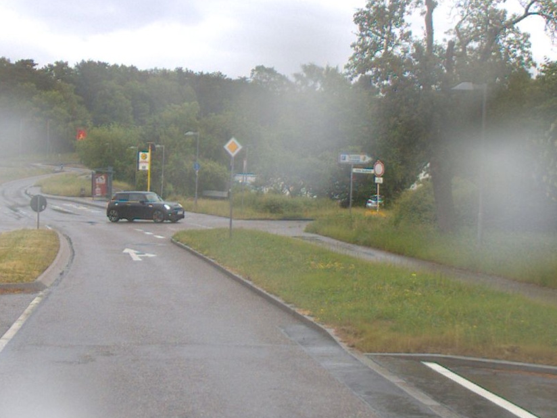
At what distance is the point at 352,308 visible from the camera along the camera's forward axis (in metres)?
14.2

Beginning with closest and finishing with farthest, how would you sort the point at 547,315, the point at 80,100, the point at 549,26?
the point at 547,315 → the point at 80,100 → the point at 549,26

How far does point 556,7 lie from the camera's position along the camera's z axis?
96.6ft

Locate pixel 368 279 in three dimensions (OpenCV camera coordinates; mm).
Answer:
(1474, 1106, 18165)

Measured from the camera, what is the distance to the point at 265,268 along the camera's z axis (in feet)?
72.3

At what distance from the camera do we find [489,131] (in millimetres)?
30146

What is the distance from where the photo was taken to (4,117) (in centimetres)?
1924

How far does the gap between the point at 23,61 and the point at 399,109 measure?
1388 centimetres

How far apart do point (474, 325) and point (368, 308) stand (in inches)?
86.7

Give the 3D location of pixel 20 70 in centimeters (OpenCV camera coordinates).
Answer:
(-460, -235, 1919)

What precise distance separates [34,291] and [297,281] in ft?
15.2

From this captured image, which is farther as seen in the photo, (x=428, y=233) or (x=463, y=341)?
(x=428, y=233)

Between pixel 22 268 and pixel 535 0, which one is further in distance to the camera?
pixel 535 0

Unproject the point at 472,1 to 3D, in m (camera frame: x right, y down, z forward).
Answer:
(5.69, -5.83, 32.56)

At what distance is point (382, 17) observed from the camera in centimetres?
3329

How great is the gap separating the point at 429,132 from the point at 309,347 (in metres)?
19.6

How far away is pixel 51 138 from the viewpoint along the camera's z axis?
19427mm

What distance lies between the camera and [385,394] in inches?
364

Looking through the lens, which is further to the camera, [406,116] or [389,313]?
[406,116]

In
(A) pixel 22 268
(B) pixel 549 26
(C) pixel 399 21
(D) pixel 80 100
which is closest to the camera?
(D) pixel 80 100

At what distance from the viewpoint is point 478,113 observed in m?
31.1

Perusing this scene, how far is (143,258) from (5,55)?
10.4 meters

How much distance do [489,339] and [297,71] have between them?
3477 cm
